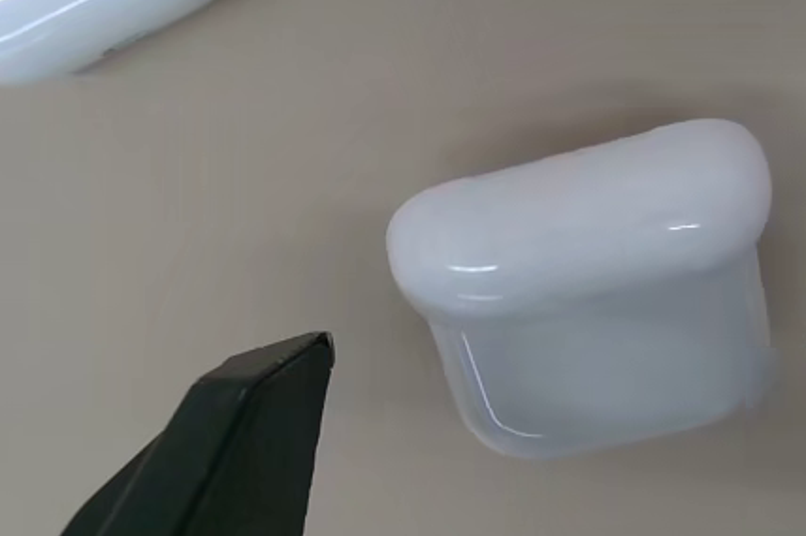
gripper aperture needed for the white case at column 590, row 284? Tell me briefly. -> The real-world width of the white case at column 590, row 284 is close to 1.9 inches.
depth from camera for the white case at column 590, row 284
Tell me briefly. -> The depth of the white case at column 590, row 284 is 3.8 inches.
